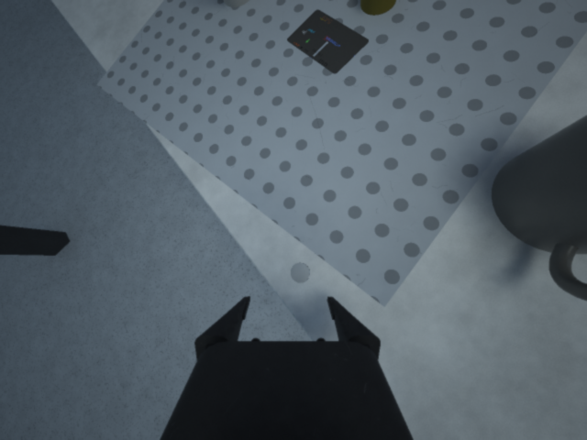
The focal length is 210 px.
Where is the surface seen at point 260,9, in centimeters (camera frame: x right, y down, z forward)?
(-4.4, -28.2, 28.1)

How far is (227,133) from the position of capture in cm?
25.5

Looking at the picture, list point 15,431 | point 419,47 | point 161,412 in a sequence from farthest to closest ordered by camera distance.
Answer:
1. point 15,431
2. point 161,412
3. point 419,47

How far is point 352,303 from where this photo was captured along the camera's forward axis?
0.625 feet

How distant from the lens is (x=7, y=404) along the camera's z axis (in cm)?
107.3

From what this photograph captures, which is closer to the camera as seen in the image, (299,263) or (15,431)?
(299,263)

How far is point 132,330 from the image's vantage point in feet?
3.287

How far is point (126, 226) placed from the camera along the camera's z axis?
112.6 cm

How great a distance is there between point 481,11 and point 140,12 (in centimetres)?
46.9

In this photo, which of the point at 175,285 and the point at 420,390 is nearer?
the point at 420,390

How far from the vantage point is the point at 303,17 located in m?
0.264

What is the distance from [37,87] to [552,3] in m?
2.629

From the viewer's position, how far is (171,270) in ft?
3.337

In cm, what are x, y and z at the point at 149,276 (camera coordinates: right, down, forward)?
(-71.5, 27.9, 103.9)

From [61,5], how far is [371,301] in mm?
717

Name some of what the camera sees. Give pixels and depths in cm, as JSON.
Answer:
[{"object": "card", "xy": [327, 41], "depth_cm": 24.8}, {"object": "coin", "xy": [300, 272], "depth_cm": 20.4}]

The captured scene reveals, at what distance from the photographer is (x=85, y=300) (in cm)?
109.2

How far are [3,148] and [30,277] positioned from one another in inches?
40.83
